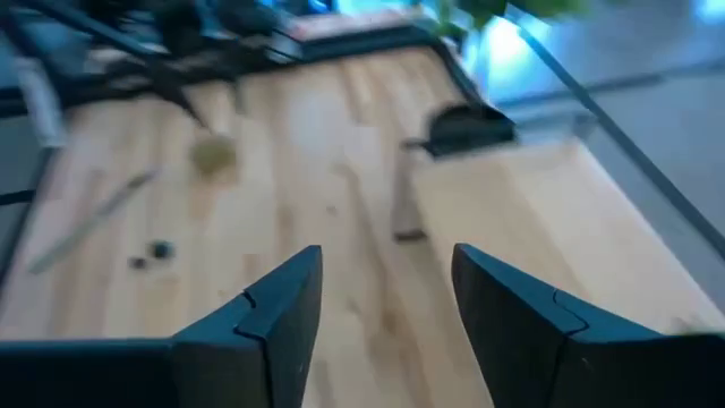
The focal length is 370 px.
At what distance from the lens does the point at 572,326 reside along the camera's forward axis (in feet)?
0.196

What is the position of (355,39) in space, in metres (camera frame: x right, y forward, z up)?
(-0.012, 0.772, 0.340)

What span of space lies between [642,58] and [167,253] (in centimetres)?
262.2

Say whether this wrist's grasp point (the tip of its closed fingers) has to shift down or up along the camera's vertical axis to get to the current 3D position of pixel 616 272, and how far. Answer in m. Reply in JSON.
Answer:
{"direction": "down", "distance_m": 0.041}

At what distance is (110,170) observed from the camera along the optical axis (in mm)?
604

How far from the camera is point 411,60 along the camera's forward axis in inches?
29.36

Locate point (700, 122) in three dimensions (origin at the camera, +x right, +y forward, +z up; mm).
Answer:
(1655, 1780, 380)

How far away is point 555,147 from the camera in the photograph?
39.2cm

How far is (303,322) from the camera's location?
0.084 m

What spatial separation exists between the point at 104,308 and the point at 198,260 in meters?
0.124

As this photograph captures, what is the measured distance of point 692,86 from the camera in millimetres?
1930

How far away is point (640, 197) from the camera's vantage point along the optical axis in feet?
5.095

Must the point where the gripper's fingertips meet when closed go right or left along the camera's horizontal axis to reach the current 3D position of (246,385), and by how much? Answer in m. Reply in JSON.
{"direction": "left", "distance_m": 0.027}

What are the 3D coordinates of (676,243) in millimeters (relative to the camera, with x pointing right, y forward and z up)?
(1229, 1419, -163)

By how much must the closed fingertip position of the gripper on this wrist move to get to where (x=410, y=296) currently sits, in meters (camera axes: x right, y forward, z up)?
(0.051, 0.346, -0.098)

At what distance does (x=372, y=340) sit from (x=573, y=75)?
2180 millimetres

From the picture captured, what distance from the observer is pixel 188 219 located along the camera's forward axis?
539 mm

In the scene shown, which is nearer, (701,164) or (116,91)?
(116,91)

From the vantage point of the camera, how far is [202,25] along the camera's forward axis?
65.7cm

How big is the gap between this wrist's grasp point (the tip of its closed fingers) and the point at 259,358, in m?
0.057

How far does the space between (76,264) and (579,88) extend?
2.269 m

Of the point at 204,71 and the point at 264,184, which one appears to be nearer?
the point at 264,184

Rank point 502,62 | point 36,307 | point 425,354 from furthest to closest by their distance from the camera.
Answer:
1. point 502,62
2. point 36,307
3. point 425,354

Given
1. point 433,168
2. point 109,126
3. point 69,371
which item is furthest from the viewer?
point 109,126

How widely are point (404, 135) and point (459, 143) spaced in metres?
0.148

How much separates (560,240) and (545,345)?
301mm

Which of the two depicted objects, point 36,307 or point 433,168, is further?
point 36,307
